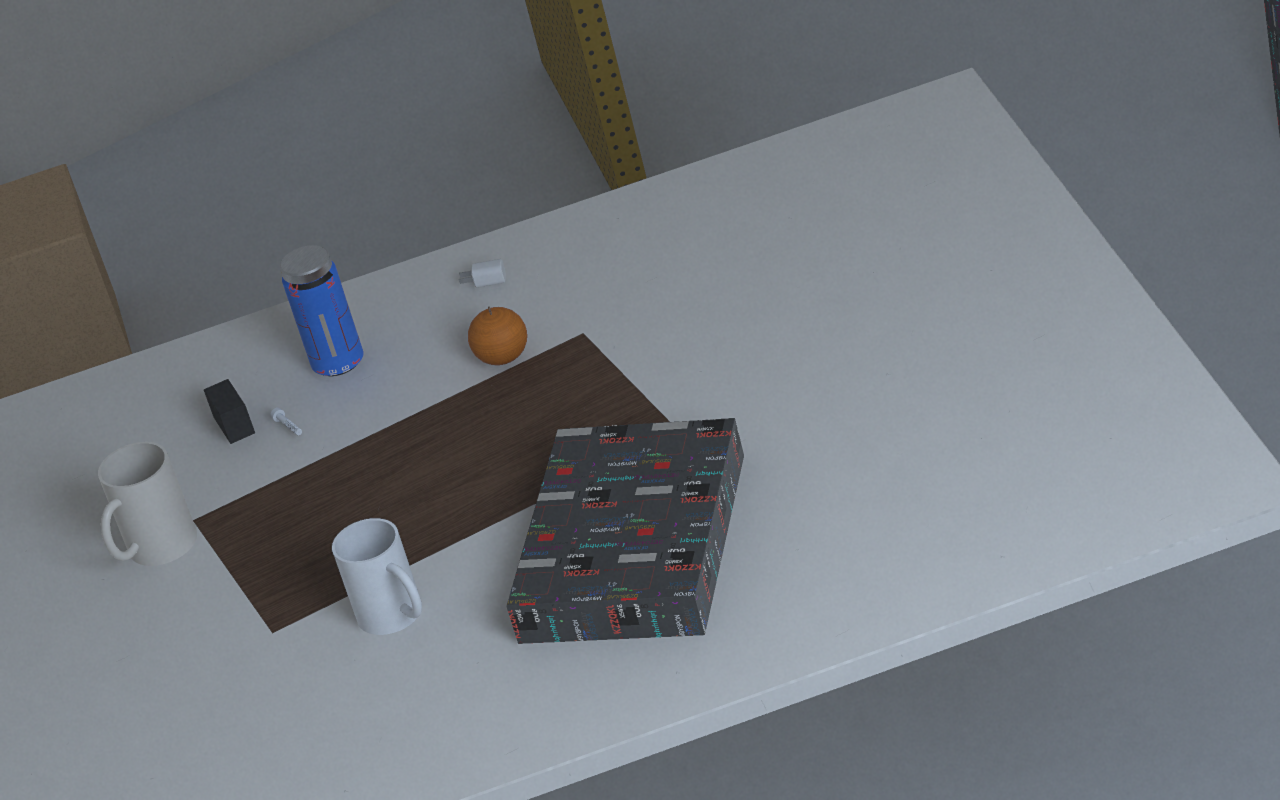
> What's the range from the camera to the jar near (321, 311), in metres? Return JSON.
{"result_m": 3.74}
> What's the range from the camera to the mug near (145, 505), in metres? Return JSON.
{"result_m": 3.54}
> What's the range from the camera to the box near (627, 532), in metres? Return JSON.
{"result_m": 3.38}
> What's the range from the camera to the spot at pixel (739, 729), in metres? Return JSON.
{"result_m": 4.47}
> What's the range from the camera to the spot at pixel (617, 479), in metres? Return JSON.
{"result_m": 3.45}
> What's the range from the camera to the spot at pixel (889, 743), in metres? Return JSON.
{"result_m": 4.39}
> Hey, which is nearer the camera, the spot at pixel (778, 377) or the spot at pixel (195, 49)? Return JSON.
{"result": "spot at pixel (778, 377)"}
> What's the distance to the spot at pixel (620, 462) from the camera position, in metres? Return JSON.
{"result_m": 3.47}
